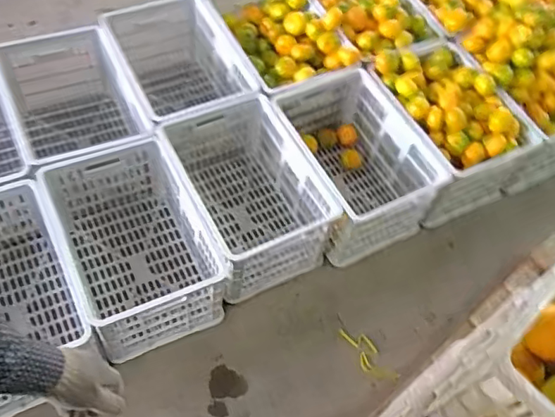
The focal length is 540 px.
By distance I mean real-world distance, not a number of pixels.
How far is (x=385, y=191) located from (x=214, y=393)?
2.811ft

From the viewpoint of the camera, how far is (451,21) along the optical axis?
1937 millimetres

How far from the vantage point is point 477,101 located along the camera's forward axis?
1.79 meters

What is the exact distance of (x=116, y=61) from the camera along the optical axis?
188.6 centimetres

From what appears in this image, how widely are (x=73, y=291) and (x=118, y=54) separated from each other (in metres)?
0.82

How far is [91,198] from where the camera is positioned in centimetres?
164.8

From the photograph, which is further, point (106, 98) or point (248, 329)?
point (106, 98)

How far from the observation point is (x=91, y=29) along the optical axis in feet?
5.97

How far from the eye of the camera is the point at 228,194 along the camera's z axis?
69.48 inches

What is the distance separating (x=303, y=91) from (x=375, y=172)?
0.36 meters

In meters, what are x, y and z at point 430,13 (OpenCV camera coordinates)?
(0.541, -0.683, 1.987)

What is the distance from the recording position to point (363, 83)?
5.867ft

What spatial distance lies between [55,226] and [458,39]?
1443 mm

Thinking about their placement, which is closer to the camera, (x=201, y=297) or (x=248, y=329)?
(x=201, y=297)

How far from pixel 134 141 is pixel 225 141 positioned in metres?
0.33

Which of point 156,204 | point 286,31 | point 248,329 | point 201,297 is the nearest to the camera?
point 201,297

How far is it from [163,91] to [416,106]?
920mm

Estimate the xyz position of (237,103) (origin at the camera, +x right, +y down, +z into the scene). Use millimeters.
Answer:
(-122, -307, 1646)

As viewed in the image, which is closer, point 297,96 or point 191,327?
point 191,327

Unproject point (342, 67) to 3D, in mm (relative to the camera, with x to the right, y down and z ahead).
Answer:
(208, -444, 1781)

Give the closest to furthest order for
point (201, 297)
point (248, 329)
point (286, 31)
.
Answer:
1. point (201, 297)
2. point (248, 329)
3. point (286, 31)

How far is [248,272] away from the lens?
1.49 m

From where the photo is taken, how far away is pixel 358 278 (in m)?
1.75
